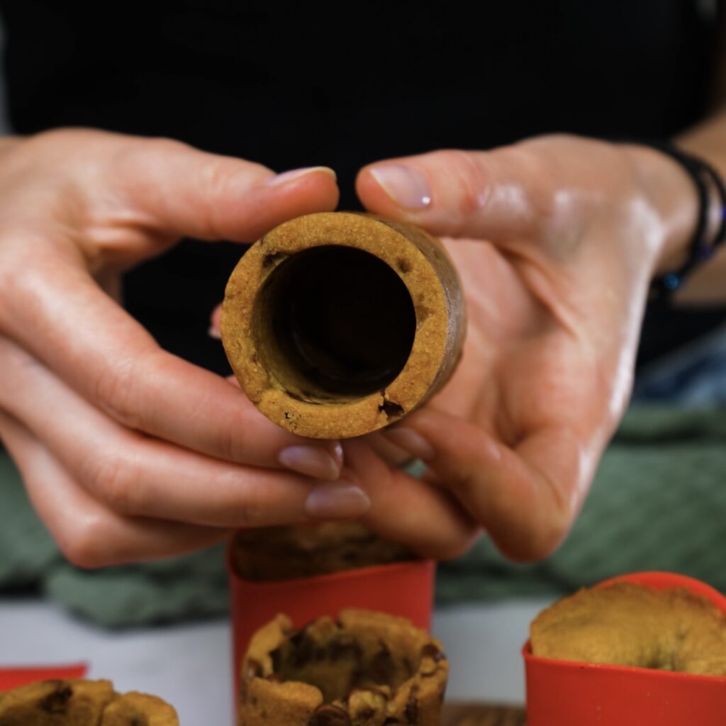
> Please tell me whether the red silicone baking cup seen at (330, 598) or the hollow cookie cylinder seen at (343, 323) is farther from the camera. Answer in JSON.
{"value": "red silicone baking cup"}
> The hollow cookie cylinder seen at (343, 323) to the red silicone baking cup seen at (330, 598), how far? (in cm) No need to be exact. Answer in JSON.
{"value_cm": 9}
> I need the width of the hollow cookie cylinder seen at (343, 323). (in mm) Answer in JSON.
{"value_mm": 49}
